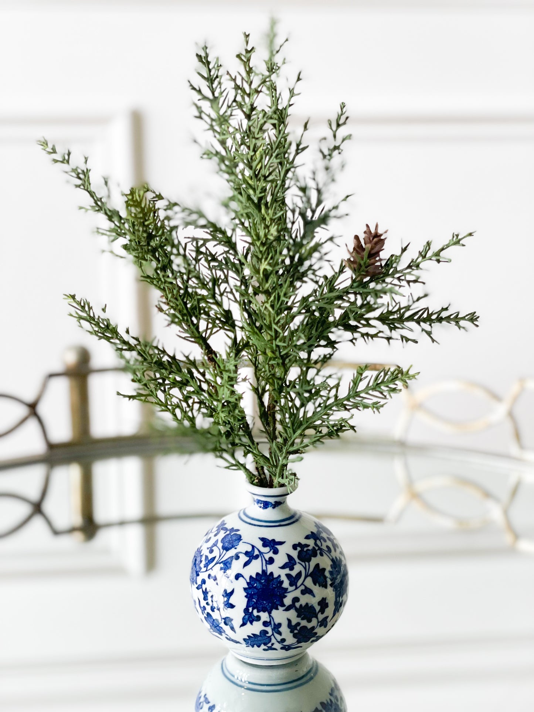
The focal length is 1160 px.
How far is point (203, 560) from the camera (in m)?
0.744
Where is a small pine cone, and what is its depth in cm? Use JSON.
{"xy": [368, 251], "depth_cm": 67.8}
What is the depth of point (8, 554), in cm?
104.3
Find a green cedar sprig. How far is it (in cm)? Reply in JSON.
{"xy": [260, 283], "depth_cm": 69.6}
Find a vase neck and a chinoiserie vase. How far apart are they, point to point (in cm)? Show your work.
Vase neck: pixel (268, 504), depth ≈ 74.4 cm
Chinoiserie vase: pixel (269, 579), depth ≈ 71.7 cm
Offset across the image ≈ 4.3 cm
Depth offset = 74.4 - 71.7 = 2.7 cm
Total distance = √(offset across the image² + depth offset²) = √(4.3² + 2.7²) = 5.1 cm
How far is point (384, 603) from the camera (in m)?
0.931
